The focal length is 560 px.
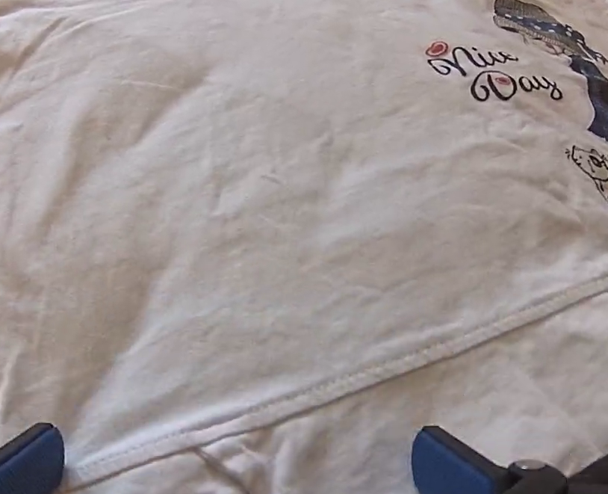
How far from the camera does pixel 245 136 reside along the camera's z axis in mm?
226

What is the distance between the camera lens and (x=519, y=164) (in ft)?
0.775

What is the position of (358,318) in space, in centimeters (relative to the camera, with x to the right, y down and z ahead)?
(1.8, 2.3, 18.0)

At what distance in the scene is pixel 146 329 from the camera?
0.552 feet

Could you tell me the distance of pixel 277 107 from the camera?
0.240 meters

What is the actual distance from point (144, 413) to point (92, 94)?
0.152 metres

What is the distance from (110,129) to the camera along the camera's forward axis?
223 mm

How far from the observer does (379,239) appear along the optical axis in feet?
0.659

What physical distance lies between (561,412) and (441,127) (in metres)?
0.136

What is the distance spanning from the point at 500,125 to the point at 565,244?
6.9 cm

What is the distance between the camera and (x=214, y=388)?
15.9 cm

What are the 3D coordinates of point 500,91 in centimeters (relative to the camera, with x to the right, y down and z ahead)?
(10.3, -8.1, 27.0)

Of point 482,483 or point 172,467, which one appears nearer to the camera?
point 482,483

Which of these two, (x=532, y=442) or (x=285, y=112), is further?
(x=285, y=112)

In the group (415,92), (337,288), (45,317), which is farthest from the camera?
(415,92)

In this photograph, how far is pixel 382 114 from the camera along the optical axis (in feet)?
0.811

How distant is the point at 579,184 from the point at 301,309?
0.150 meters

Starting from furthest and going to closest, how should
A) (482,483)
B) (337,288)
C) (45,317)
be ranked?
(337,288) → (45,317) → (482,483)

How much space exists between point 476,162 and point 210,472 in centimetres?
16.8

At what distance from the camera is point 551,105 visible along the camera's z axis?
272 mm

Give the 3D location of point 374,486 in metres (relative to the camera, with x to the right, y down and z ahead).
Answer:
(0.021, 0.067, 0.147)

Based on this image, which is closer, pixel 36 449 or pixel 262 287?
pixel 36 449

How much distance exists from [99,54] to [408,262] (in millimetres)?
179
